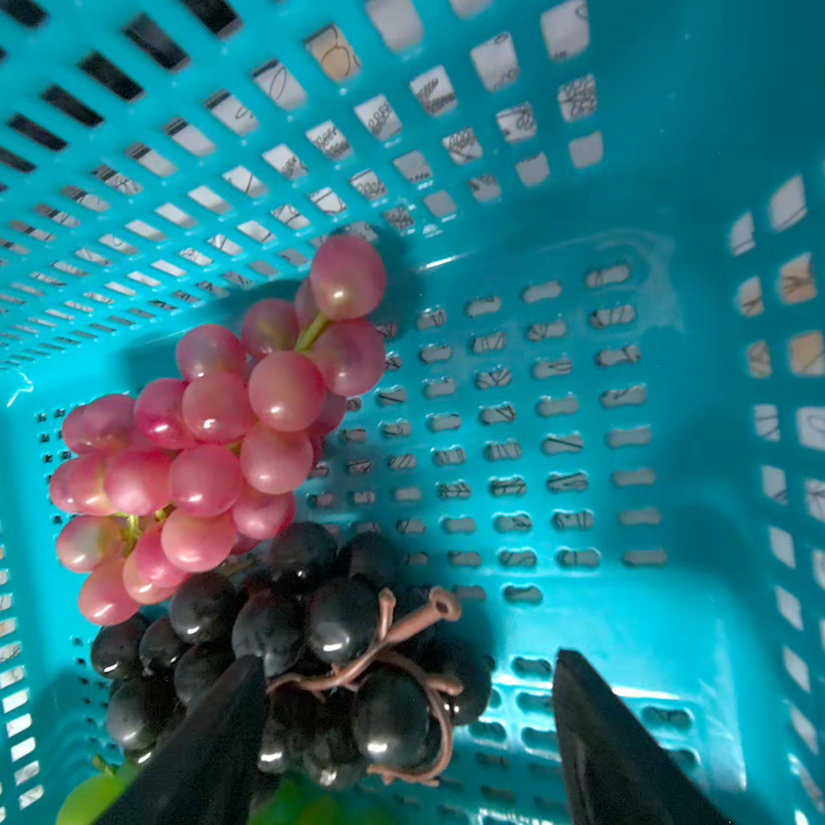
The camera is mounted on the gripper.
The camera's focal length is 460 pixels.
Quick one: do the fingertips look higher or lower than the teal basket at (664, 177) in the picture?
Lower.

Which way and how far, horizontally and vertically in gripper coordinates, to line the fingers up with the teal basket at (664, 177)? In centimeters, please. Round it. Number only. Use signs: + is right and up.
6, 9

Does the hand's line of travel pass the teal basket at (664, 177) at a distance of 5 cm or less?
No.

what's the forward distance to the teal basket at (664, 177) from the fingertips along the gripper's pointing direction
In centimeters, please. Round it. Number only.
5

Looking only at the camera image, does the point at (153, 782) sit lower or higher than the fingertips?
Lower.

